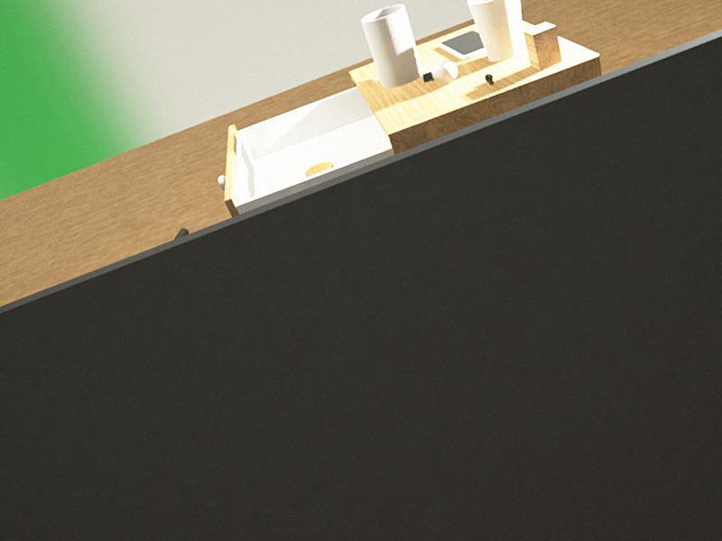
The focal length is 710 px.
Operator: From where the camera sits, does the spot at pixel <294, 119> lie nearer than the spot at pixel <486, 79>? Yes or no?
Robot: no
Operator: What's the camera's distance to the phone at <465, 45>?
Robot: 1244mm
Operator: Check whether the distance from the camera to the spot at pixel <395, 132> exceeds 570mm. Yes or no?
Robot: yes
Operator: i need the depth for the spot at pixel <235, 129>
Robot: 1363mm
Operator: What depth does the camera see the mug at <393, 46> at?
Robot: 1160mm
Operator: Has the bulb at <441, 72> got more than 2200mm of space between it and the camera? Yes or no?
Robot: no
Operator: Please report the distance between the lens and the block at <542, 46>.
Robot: 1020mm
